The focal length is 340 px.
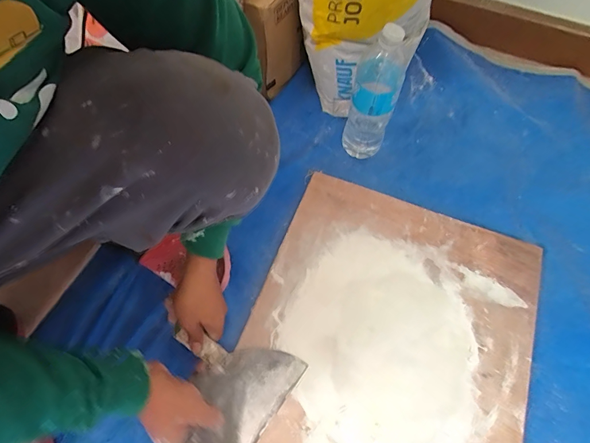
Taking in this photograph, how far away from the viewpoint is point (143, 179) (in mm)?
238

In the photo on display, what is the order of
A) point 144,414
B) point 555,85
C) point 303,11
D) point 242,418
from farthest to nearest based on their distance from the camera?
point 555,85 > point 303,11 > point 242,418 > point 144,414

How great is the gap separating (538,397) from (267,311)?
42.9 centimetres

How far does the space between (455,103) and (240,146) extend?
0.690 metres

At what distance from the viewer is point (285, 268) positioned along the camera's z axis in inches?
23.00

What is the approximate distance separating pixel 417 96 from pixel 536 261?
0.436 meters

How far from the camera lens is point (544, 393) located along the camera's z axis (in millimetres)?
519

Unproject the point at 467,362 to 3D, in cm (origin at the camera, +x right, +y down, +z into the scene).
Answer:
(26.0, 21.2, 51.9)

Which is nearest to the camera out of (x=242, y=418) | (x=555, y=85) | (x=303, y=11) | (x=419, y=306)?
(x=242, y=418)

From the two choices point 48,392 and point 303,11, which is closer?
point 48,392

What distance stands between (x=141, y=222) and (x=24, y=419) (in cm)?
19.9

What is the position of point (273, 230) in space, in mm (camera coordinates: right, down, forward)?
(-40, 16, 638)

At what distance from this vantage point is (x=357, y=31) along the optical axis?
1.917 feet

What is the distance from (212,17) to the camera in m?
0.321

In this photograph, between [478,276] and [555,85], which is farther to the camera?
[555,85]

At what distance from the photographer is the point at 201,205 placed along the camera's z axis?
26.4cm

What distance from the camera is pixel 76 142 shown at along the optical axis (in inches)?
9.27

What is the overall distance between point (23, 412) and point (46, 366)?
0.039 metres

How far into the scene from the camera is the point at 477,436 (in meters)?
0.479

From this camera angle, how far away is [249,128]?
0.247 meters

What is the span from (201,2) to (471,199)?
1.797 ft

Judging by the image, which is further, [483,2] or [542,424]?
[483,2]

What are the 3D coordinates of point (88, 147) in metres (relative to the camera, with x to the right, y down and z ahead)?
(-0.139, -0.050, 0.232)
